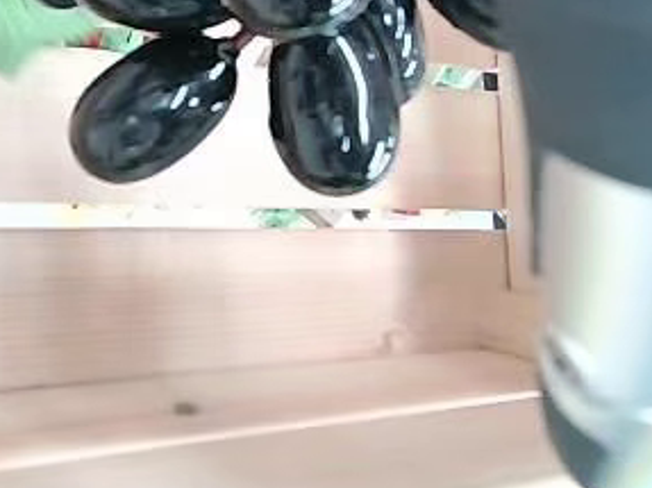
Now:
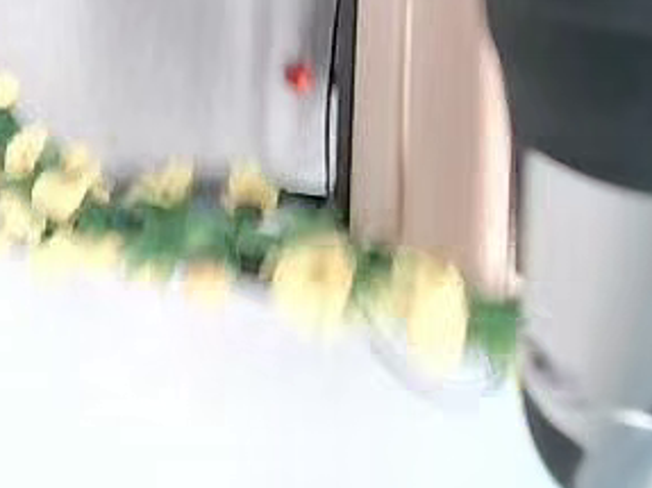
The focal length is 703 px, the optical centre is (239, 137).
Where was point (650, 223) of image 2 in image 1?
on the gripper
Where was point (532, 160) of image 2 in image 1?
on the gripper
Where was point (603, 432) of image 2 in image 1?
on the gripper
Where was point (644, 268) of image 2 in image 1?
on the gripper
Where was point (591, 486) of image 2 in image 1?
on the gripper
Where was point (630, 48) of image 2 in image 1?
on the gripper
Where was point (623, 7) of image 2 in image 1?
on the gripper
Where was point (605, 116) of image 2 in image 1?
on the gripper
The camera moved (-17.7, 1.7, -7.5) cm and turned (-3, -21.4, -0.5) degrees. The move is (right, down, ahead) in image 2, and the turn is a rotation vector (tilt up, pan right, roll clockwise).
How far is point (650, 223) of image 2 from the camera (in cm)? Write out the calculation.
Same point in image 1: it moves with the camera, so can't triangulate
Depth by eye ≈ 7.0 cm
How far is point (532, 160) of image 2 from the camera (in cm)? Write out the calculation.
Same point in image 1: it moves with the camera, so can't triangulate
Depth by eye ≈ 7.8 cm
